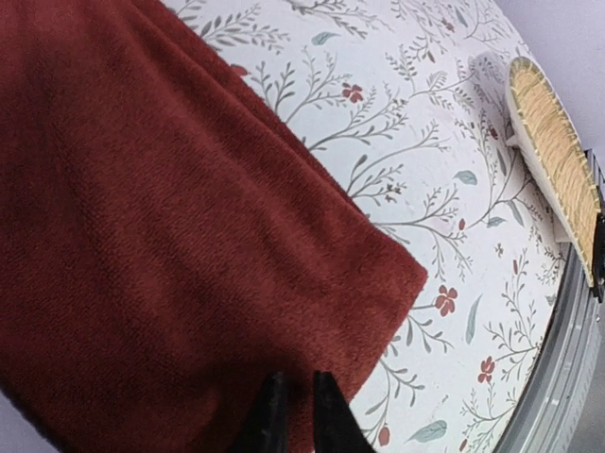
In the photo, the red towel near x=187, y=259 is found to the left of the gripper.
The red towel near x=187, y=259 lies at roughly 0.096 meters from the camera.
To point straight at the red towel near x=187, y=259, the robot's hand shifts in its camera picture up.
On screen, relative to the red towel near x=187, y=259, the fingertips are lower.
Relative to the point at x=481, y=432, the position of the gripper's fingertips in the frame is higher.
